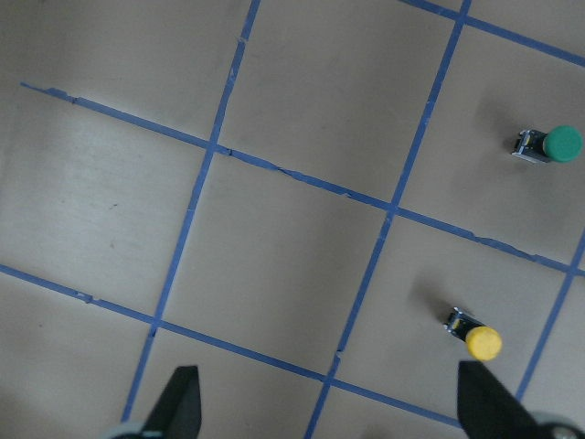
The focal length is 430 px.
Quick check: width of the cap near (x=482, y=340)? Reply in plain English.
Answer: Best guess: 39 millimetres.
